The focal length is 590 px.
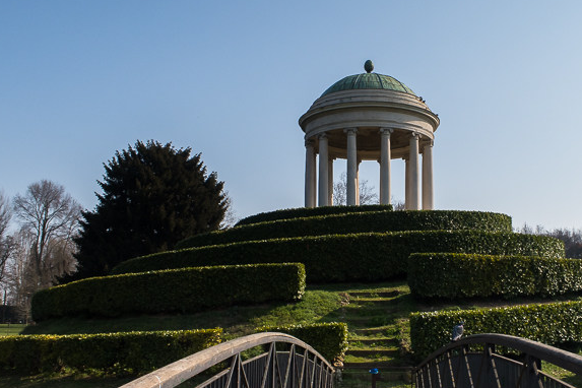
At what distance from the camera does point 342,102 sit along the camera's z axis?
3180 centimetres

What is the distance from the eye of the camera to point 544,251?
2165cm

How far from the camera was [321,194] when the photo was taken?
33.8 m

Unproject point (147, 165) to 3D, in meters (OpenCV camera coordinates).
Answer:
(-8.48, -1.67, 36.94)

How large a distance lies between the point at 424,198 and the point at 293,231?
12.0 m

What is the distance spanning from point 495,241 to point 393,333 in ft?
24.6

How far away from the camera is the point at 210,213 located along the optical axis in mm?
37042

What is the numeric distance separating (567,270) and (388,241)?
6157 mm

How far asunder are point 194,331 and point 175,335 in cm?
49

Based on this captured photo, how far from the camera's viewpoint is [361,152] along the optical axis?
38278 mm

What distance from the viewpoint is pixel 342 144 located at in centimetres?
3607

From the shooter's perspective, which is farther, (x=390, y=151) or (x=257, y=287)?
(x=390, y=151)

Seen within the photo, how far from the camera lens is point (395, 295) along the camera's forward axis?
18.5m

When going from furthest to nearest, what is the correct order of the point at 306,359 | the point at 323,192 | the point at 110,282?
the point at 323,192, the point at 110,282, the point at 306,359

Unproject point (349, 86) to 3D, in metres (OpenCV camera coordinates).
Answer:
(3.42, -6.08, 33.86)

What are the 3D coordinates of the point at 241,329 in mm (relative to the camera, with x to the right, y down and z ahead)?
(-1355, 3767, 16372)

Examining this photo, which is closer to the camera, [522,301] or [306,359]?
[306,359]

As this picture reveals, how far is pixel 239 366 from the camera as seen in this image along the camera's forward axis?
4398 millimetres

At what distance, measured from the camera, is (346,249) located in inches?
806

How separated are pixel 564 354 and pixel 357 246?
16.9 m

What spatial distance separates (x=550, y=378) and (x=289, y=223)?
20.9 metres

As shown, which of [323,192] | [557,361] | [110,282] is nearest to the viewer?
[557,361]

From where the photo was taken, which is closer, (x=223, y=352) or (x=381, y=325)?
(x=223, y=352)
